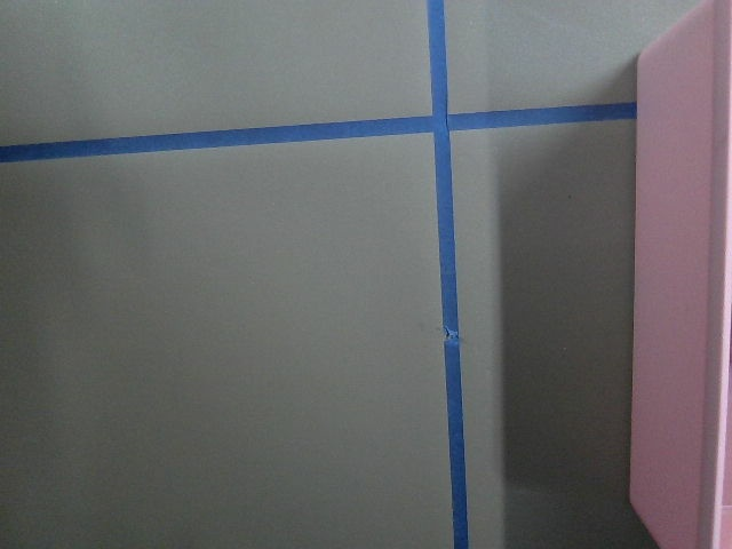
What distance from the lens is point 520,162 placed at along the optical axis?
328 mm

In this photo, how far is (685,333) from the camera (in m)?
0.27

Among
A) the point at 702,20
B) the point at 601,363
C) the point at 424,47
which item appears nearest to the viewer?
the point at 702,20

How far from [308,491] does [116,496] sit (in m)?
0.13

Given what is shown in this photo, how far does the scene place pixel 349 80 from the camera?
12.70 inches

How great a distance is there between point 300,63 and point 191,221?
0.387ft

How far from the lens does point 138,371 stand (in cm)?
34.9

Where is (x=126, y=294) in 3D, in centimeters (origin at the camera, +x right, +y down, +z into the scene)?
(-15.4, 1.1, 34.2)

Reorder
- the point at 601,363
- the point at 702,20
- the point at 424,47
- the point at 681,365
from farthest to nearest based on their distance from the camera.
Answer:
the point at 601,363
the point at 424,47
the point at 681,365
the point at 702,20

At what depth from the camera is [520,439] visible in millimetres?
352

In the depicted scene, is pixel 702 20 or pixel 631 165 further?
pixel 631 165

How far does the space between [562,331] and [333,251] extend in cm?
15.5

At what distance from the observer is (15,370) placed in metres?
0.35

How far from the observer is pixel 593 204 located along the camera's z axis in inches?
13.03

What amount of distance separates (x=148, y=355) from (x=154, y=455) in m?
0.07

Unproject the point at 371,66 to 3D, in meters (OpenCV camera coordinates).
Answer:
(0.003, -0.127, 0.321)

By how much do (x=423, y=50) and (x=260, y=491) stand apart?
0.30m

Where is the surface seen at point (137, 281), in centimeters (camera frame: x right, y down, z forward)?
(-14.6, 0.3, 34.1)

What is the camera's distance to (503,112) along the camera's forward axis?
1.064 feet

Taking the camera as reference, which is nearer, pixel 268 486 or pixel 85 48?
pixel 85 48

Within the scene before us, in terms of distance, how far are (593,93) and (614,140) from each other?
3.1 cm

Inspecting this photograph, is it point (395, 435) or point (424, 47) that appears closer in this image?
point (424, 47)

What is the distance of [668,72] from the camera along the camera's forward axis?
0.28m
